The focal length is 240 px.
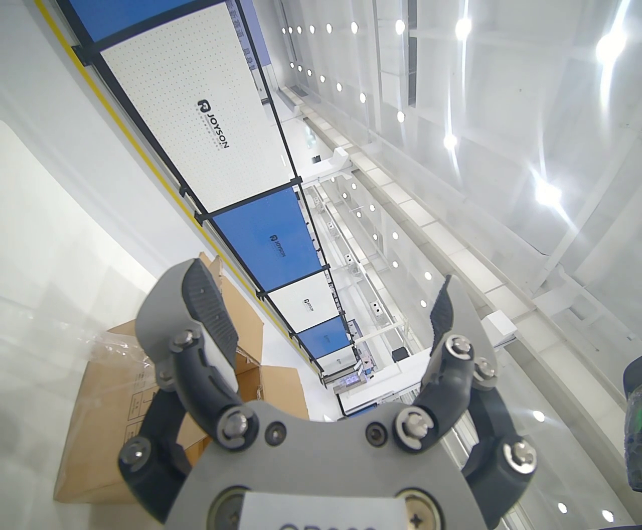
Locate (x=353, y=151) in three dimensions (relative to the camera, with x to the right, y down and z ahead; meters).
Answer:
(1.174, -5.055, 10.580)

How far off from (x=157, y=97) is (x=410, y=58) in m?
7.914

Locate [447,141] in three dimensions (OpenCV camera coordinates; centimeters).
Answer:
(355.2, -365.3, 696.3)

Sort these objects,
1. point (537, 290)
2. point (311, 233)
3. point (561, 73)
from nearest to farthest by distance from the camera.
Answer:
point (311, 233), point (561, 73), point (537, 290)

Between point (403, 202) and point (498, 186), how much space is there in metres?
3.103

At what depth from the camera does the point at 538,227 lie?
5759 mm

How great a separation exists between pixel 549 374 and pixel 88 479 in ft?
27.605

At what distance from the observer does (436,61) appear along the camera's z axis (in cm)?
618.2

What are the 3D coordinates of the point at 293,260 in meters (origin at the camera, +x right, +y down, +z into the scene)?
(-0.442, -0.066, 3.232)

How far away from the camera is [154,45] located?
153.7 cm

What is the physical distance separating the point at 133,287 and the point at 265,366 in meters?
0.359

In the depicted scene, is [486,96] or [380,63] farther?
[380,63]

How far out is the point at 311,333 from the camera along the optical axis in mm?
4477

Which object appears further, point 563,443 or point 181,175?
point 563,443

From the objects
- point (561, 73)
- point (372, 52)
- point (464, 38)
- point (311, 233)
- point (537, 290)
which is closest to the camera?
point (311, 233)

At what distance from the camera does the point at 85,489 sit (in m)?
0.236

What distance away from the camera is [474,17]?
4782 mm

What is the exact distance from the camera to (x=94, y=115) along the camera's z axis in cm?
145.3

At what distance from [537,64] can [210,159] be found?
6.429 metres

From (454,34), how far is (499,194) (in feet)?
13.558

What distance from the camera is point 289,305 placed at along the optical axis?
379.2cm

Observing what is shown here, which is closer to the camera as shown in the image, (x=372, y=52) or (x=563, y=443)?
(x=563, y=443)

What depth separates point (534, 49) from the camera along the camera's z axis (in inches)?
163.23
